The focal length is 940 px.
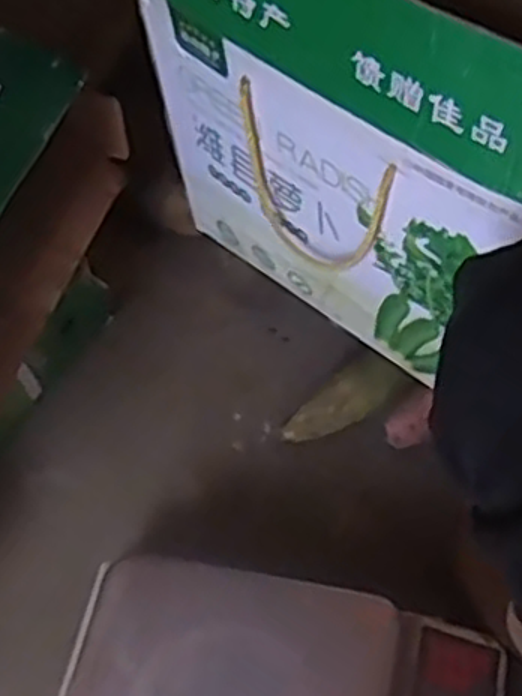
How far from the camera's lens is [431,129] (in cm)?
54.6

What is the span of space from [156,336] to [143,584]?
283mm

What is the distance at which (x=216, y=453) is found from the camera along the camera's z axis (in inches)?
33.71

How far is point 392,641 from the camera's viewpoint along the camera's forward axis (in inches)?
27.21

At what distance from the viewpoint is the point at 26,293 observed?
797 millimetres

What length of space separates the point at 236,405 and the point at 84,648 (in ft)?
0.883

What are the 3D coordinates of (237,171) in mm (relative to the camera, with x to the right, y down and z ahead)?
(-15, -135, 743)

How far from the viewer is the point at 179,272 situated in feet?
3.099

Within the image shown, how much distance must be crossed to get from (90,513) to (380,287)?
34.0 centimetres

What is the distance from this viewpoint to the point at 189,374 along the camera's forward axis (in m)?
0.902

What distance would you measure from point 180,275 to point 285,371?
0.148m

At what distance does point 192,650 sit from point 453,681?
19.8 cm

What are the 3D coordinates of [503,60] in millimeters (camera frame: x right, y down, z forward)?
(127, -150, 486)

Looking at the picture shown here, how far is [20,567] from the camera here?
0.833 meters

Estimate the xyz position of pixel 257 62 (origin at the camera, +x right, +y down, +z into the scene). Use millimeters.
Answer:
(0, -185, 628)

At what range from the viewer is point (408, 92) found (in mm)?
542

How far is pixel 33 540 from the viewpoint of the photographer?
842 millimetres
